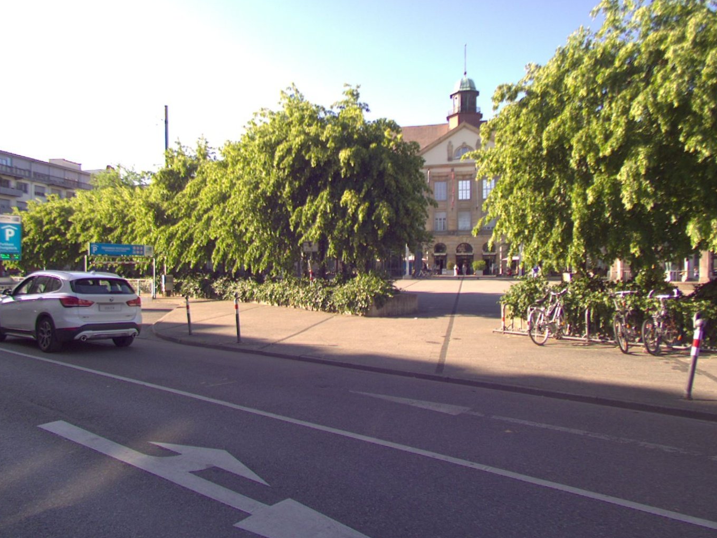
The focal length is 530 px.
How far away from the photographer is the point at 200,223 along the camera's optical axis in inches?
987

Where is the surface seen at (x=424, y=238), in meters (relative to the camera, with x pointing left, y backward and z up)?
(-2.11, -17.38, 0.95)

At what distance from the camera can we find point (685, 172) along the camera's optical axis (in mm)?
10209

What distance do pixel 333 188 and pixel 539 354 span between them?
8.95m

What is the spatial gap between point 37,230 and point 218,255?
87.5 feet

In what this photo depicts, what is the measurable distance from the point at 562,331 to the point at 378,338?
14.3 ft

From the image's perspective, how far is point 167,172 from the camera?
29.3 m

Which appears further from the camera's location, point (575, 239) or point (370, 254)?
point (370, 254)

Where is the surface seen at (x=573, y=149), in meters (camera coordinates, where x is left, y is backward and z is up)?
(-4.25, -10.96, 2.32)

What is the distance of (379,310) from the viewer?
637 inches

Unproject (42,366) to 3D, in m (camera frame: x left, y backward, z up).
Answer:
(5.70, -9.02, -1.71)

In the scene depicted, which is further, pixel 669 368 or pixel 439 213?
pixel 439 213

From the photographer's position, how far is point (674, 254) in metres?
10.7

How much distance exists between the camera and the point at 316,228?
56.0ft

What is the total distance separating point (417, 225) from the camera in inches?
681

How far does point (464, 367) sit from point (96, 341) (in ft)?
21.3

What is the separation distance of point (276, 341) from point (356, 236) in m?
4.64

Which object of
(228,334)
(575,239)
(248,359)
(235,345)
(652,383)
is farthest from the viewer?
(228,334)

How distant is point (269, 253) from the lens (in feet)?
66.0

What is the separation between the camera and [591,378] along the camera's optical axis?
853cm

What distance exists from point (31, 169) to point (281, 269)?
73.7 meters

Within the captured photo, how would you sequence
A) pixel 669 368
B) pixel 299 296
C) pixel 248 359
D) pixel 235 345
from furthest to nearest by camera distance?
pixel 299 296 > pixel 235 345 > pixel 248 359 > pixel 669 368

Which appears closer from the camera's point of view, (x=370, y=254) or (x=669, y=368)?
(x=669, y=368)
